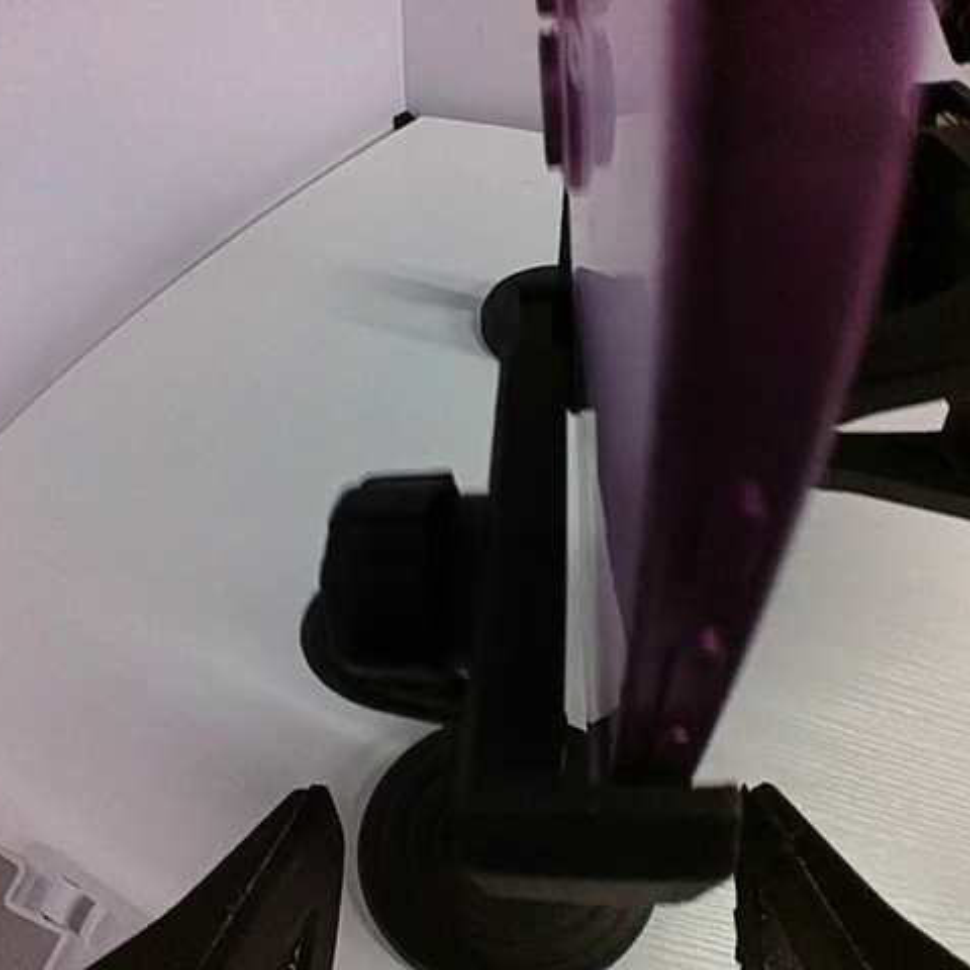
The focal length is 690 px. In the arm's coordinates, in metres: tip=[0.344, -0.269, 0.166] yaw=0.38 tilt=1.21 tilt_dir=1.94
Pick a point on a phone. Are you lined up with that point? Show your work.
Phone: pixel (754, 304)
Going straight down, the gripper lands at: (519, 930)
Offset right in the image ≈ 0.013 m
Offset up in the image ≈ 0.010 m
Image right, in the arm's axes = (cos(yaw), sin(yaw)) = (cos(0.38), sin(0.38)) = (0.929, 0.371)
Image up, in the arm's axes = (-sin(yaw), cos(yaw)) = (-0.371, 0.929)
Move = offset right · image right + offset up · image up = 0.013 · (0.929, 0.371) + 0.010 · (-0.371, 0.929) = (0.008, 0.014) m
New position = tip + move = (0.344, -0.269) + (0.008, 0.014) = (0.352, -0.255) m
Length of the move = √(0.008² + 0.014²) = 0.016 m
Lined up (within 0.02 m)? 0.016 < 0.02, so yes
